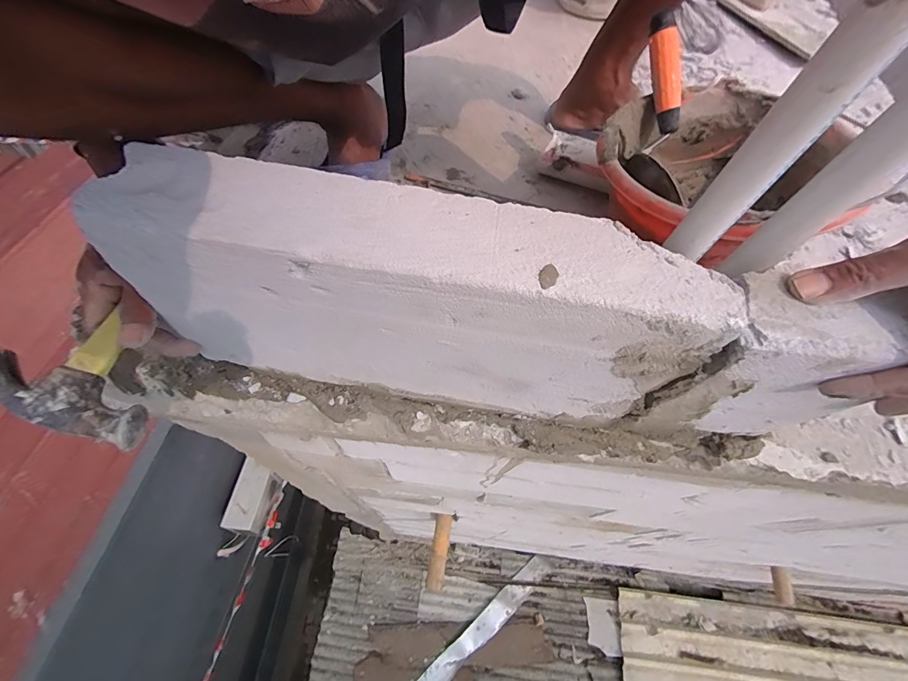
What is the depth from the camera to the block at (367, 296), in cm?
32.0
